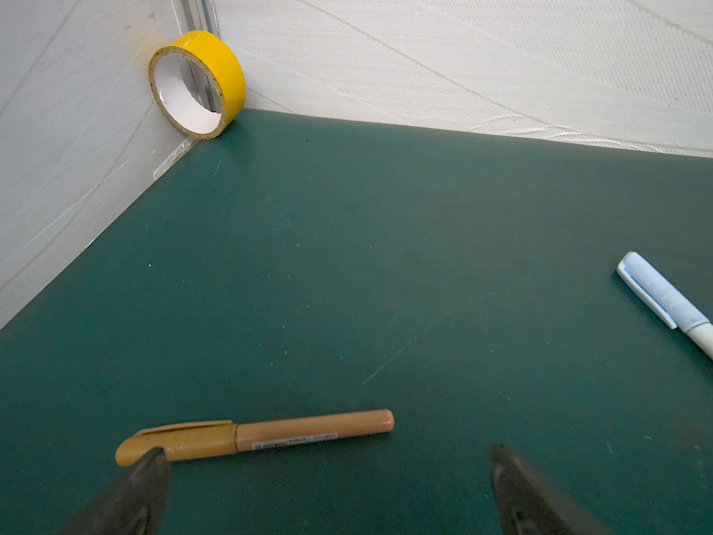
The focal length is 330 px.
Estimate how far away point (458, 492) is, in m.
0.15
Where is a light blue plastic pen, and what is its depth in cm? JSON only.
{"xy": [653, 289], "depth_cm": 21.5}
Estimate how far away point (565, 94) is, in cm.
34.3
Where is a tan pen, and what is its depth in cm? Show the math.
Position in the image: (215, 437)
Edge pixels: (118, 448), (393, 419)
Apparent size = √((393 - 118)² + (448 - 419)²) = 277 px
Real size ≈ 13.8 cm
Distance from the camera = focal length × real size / apparent size = 330 × 13.8 / 277 = 16.4 cm
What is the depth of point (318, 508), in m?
0.15
